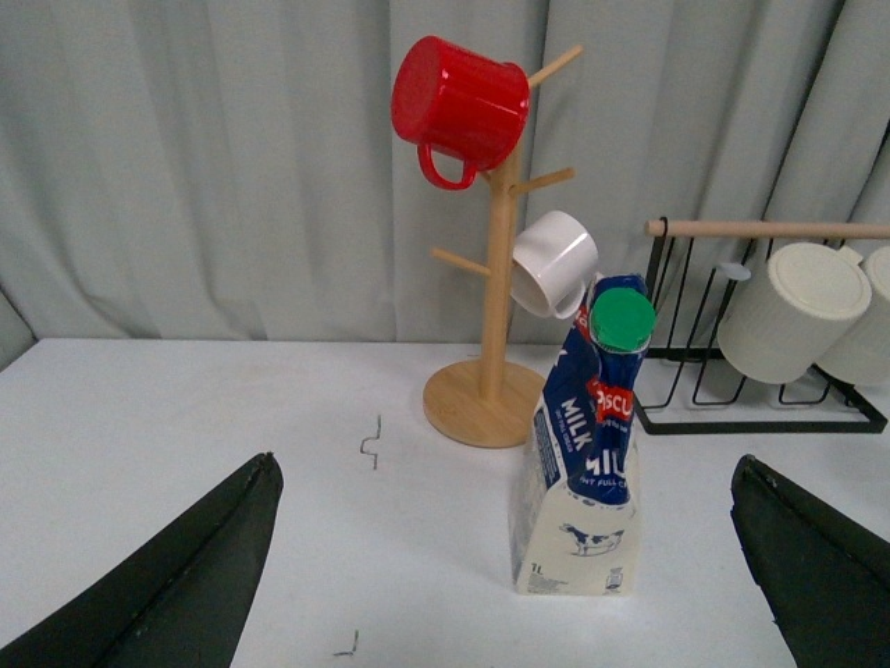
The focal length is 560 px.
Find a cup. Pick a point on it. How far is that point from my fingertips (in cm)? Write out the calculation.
Where the fingertips would meet: at (493, 459), depth ≈ 10.2 cm
Cup: at (459, 105), depth ≈ 34.7 cm
Ahead = object depth - fingertip depth = 34.7 - 10.2 = 24.5 cm
Right of the fingertips ≈ 0.0 cm
Down from the fingertips ≈ -17.0 cm
Straight-line distance = √(ahead² + right² + down²) = √(24.5² + 0.0² + (-17.0)²) = 29.8 cm
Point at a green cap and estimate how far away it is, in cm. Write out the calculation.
Position in the image: (622, 316)
Edges: (591, 320), (654, 320)
Apparent span = 654 - 591 = 63 px
Actual span ≈ 2.9 cm
Depth = focal length × actual span / apparent span = 560 × 2.9 / 63 = 25.8 cm
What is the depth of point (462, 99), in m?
0.35
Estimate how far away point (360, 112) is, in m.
0.48
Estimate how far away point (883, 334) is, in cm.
42.8
